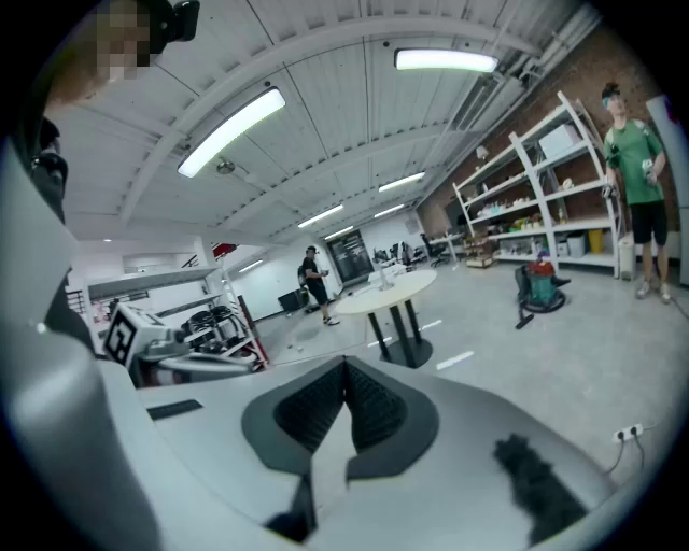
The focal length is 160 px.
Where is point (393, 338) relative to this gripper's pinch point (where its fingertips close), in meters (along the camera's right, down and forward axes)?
(0.615, 0.769, 1.948)

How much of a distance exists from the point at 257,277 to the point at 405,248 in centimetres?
545.5

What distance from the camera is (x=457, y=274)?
11.104 ft

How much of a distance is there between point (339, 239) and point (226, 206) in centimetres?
392.7

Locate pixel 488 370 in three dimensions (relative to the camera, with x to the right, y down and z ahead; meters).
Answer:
(1.075, 0.719, 0.909)

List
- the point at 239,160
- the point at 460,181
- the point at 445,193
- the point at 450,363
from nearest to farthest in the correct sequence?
the point at 450,363, the point at 239,160, the point at 460,181, the point at 445,193

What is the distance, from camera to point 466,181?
273.9 centimetres

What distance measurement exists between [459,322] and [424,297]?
4.225 ft

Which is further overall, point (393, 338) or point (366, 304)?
point (393, 338)

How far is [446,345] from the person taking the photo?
1443 millimetres

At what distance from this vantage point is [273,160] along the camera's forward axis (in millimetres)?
1990

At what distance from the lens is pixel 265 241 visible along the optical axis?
4731 mm

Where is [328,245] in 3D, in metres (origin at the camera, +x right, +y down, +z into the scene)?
(-0.704, -1.154, 5.910)

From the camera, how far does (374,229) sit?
585.3cm

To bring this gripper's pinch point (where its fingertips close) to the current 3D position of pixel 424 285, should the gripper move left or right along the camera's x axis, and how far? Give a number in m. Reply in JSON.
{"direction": "right", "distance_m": 0.561}

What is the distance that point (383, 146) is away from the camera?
7.581ft

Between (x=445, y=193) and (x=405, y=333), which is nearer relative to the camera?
(x=405, y=333)

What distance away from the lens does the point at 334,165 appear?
8.069ft

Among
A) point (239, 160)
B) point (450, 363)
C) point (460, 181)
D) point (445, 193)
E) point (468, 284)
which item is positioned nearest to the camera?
point (450, 363)

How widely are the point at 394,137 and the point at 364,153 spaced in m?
0.628

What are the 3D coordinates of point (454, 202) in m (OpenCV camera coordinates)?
(3.024, -2.105, 3.883)

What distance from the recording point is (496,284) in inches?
80.51

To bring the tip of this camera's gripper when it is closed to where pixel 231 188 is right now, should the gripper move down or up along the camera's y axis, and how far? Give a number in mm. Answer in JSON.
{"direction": "up", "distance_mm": 1484}

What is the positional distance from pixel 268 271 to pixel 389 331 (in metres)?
5.042

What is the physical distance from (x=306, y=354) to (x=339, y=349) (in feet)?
2.137

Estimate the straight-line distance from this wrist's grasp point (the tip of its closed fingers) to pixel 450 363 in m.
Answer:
1.588

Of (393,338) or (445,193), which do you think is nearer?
(393,338)
